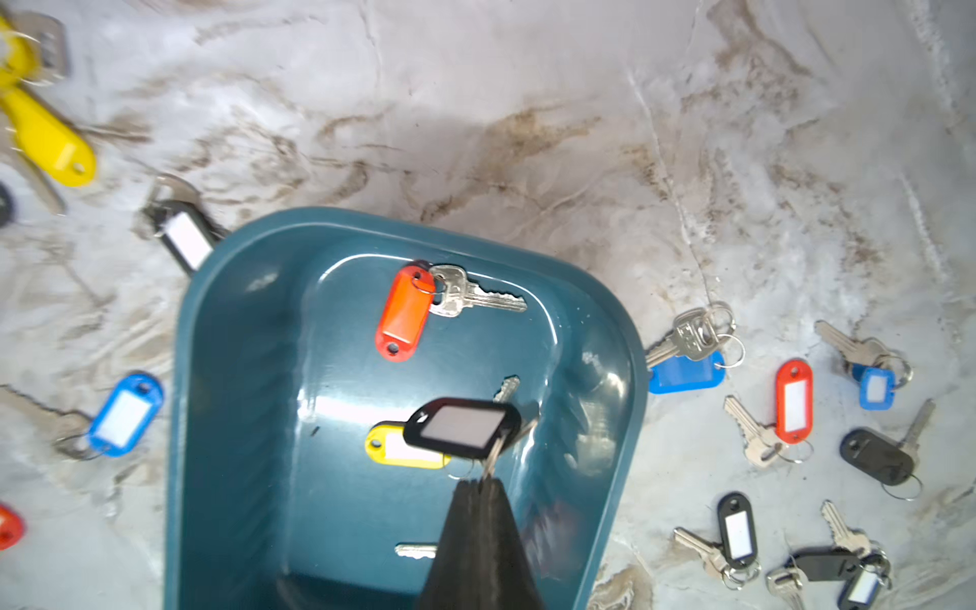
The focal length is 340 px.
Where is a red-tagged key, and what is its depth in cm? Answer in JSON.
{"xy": [412, 293], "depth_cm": 16.9}
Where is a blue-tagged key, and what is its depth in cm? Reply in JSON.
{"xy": [879, 379], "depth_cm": 19.0}
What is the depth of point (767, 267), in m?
0.19
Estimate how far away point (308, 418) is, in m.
0.19
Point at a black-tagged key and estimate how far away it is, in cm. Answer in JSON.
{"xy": [737, 528], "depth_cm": 21.7}
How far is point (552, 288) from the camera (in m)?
0.17
